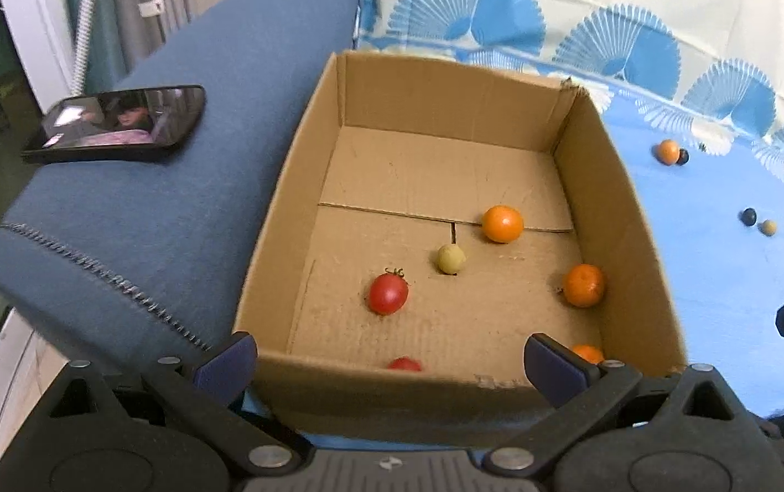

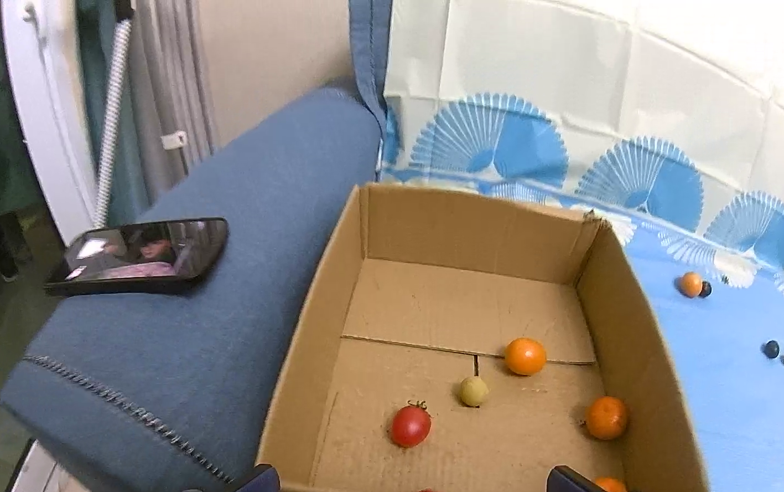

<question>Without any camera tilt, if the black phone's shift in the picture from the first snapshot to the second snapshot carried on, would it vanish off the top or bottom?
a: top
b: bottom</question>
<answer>b</answer>
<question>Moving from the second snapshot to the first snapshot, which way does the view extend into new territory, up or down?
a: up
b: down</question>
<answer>b</answer>
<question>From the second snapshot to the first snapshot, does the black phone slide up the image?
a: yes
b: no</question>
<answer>a</answer>
